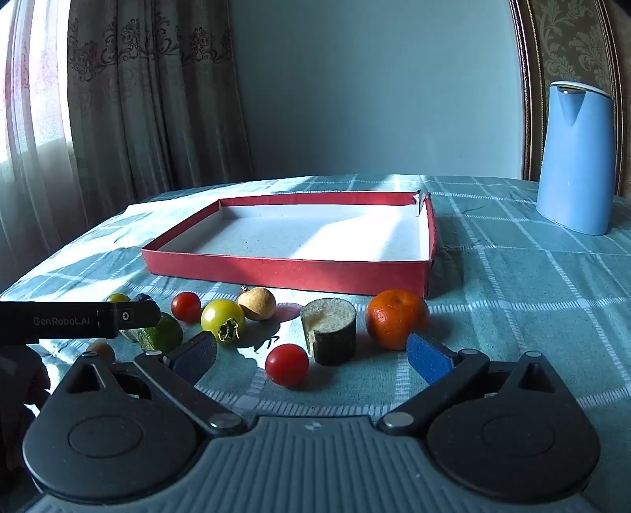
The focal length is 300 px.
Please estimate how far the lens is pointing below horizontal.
Around 27°

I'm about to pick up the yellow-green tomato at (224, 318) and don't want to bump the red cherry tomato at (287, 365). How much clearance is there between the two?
Around 4.0 cm

